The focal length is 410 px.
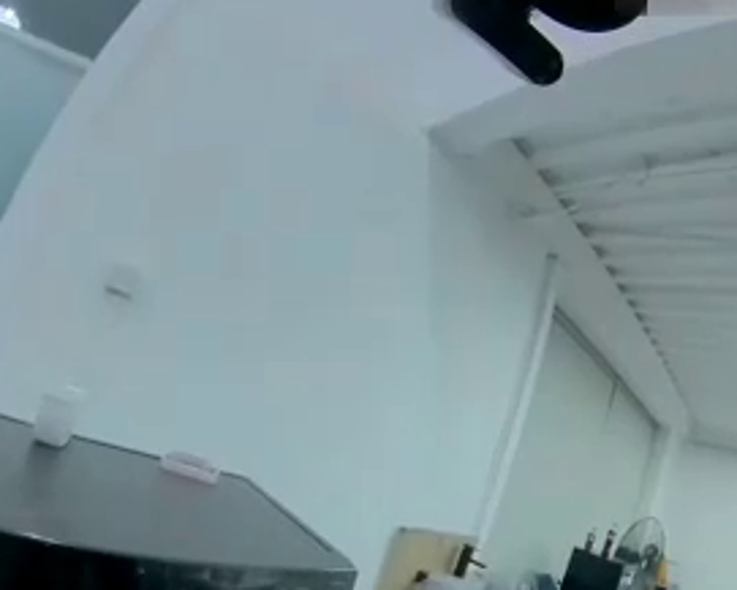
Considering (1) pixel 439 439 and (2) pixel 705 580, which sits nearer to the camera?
(1) pixel 439 439

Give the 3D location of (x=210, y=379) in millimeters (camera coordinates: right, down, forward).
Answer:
(-482, 243, 1185)

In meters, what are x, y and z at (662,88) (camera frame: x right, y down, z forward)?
(0.927, -0.712, 1.172)

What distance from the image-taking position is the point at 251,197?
1318mm

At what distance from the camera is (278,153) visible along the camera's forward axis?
4.547 ft

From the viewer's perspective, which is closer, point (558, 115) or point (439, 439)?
point (558, 115)

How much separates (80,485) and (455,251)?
66.36 inches

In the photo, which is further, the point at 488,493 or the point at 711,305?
the point at 711,305

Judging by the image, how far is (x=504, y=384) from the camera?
81.59 inches

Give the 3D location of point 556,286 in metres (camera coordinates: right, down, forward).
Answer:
(1.103, -0.079, 2.365)

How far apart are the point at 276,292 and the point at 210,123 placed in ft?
1.881

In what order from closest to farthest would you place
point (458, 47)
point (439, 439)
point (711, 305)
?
1. point (439, 439)
2. point (458, 47)
3. point (711, 305)

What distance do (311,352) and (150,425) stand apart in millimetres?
578

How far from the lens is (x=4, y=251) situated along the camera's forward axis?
34.67 inches

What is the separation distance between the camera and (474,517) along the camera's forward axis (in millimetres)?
1898

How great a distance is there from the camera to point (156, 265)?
3.700ft

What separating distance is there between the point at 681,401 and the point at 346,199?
4877 mm

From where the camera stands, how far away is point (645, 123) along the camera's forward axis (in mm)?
1581

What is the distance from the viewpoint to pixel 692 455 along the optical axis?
4403 mm

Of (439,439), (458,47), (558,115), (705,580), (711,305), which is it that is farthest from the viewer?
(705,580)

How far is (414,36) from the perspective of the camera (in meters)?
1.812

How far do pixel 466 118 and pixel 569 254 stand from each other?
1.189 metres

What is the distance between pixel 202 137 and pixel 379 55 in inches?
33.98
